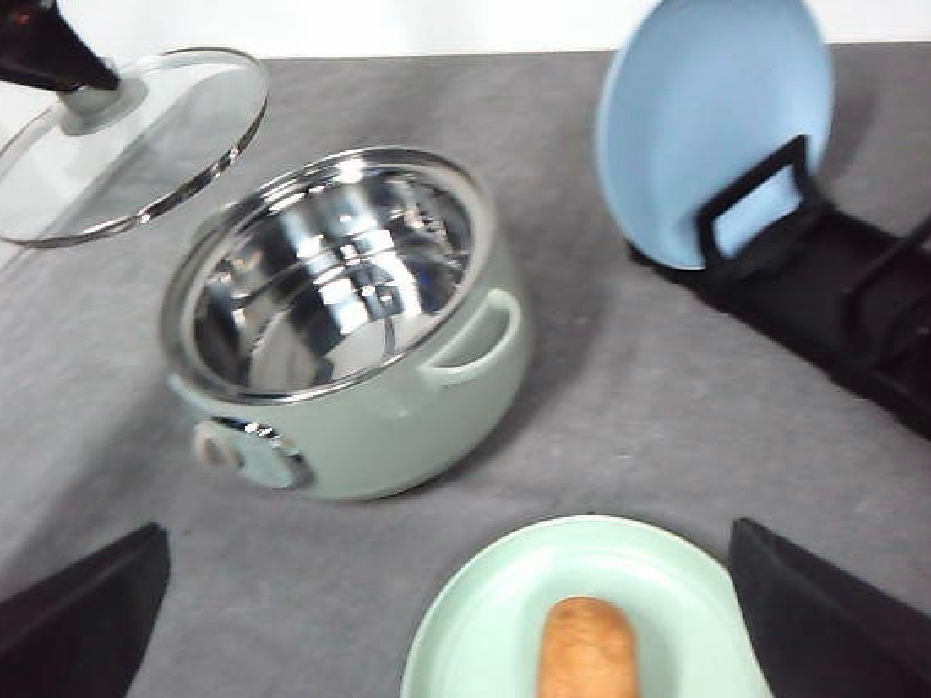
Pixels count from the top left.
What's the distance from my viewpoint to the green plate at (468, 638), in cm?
45.0 centimetres
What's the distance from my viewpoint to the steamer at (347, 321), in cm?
61.2 centimetres
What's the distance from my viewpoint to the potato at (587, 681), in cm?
37.3 centimetres
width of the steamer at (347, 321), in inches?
8.9 inches
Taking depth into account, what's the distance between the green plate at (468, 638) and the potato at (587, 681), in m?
0.095 metres
